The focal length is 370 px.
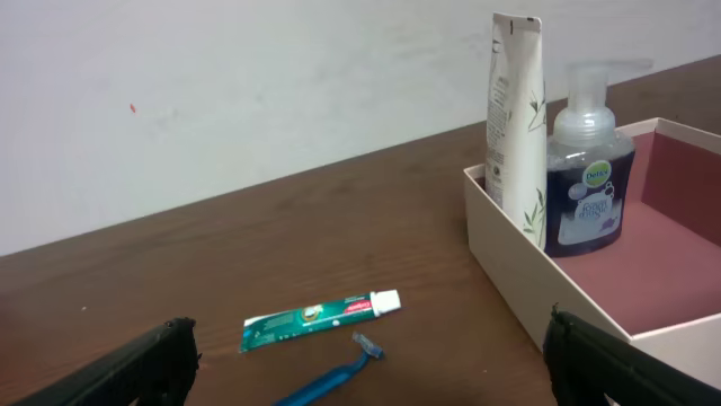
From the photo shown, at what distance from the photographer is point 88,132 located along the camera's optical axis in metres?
0.521

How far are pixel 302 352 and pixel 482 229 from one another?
0.184 metres

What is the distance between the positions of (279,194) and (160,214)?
20.5cm

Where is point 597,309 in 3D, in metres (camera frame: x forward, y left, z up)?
(0.176, -0.113, -0.051)

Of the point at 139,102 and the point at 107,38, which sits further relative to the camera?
the point at 139,102

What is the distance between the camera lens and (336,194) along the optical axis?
20.67 inches

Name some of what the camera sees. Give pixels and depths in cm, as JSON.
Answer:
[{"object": "blue razor", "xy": [337, 376], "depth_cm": 27.5}, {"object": "dark pump bottle", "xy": [587, 169], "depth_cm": 28.4}, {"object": "green toothpaste tube", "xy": [319, 318], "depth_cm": 31.6}, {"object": "white tube", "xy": [517, 124], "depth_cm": 24.1}]

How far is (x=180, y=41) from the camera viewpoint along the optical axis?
0.490m

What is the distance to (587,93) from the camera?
0.902 feet

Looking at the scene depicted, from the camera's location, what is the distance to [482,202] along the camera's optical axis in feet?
0.967

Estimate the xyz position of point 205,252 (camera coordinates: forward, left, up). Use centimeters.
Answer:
(46.7, 20.2, -6.2)

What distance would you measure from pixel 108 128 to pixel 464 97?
1.808 feet

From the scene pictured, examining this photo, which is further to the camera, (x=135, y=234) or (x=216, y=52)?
(x=135, y=234)

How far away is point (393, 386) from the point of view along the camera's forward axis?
10.36 inches

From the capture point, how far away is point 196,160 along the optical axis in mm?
573

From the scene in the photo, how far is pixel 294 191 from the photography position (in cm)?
56.3

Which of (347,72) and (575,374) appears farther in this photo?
(347,72)

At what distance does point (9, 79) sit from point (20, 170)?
0.131 m
